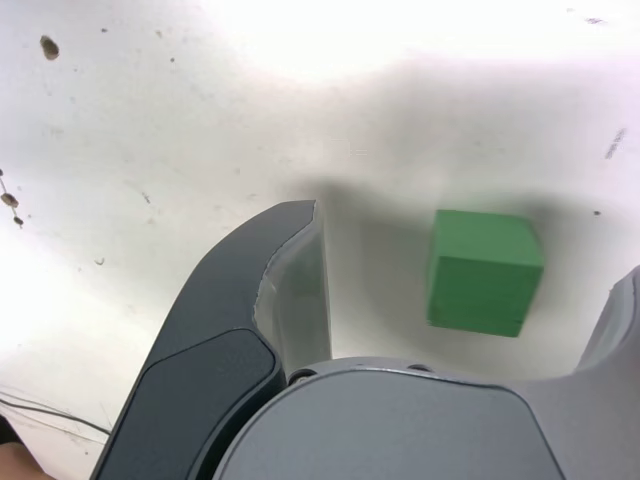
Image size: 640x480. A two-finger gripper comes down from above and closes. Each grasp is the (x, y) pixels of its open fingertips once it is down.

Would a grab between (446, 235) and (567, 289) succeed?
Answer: No

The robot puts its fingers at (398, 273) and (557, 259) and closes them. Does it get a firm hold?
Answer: Yes

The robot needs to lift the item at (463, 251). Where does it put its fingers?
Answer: [[399, 248], [551, 265]]

